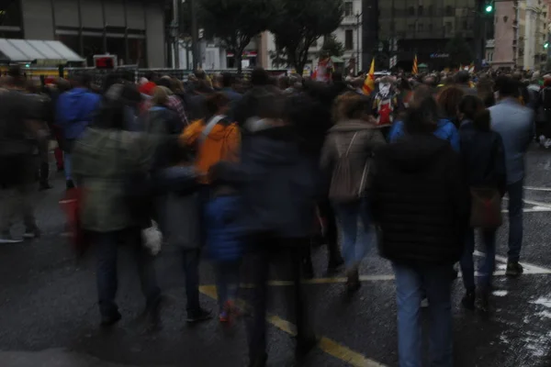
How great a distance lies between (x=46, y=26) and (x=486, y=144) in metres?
32.4

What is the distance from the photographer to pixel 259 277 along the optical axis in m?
4.71

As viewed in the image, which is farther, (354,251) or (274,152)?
(354,251)

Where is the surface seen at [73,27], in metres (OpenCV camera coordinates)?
(-10.03, -7.71, 35.81)

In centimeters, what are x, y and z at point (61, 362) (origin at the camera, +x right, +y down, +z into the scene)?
(-149, 125, 504)

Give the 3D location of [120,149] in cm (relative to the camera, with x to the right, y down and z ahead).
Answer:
(-114, -25, 531)

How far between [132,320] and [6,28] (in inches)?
1204

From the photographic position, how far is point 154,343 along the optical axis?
17.7 feet

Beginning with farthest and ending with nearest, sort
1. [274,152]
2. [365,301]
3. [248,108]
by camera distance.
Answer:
[365,301] > [248,108] > [274,152]

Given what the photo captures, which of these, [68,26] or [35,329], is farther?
[68,26]

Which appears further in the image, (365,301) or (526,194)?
(526,194)

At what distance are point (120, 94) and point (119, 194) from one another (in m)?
1.29

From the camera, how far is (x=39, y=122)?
9.26m

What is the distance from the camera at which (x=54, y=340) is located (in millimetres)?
5461

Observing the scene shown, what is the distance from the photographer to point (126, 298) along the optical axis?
6.48 m

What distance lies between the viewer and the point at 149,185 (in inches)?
208

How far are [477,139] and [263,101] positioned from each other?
188 cm

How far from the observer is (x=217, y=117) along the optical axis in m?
5.82

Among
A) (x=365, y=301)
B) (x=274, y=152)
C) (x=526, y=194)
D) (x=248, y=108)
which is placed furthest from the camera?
(x=526, y=194)

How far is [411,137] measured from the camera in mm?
4160

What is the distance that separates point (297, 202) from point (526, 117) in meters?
2.95

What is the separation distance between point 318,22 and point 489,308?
152 feet

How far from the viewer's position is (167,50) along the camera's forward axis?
141 ft
